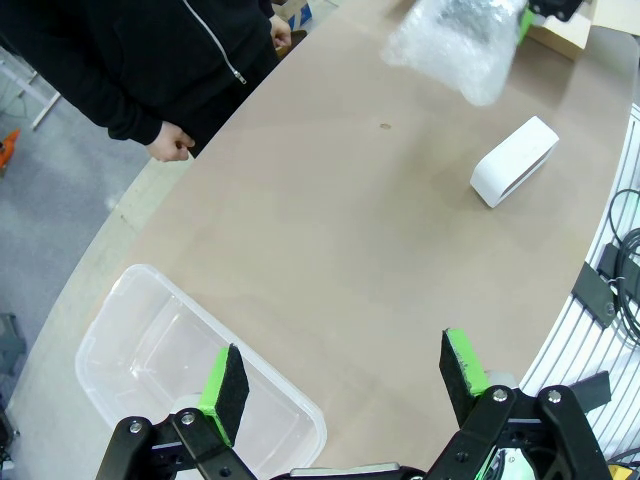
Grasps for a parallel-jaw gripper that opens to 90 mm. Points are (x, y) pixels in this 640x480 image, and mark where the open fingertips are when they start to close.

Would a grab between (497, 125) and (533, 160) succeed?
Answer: No

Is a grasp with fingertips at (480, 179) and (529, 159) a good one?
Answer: No

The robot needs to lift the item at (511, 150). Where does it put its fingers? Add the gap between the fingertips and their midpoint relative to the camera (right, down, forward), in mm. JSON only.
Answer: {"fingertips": [[496, 143], [532, 179]], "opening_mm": 70, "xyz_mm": [263, -112, 429]}

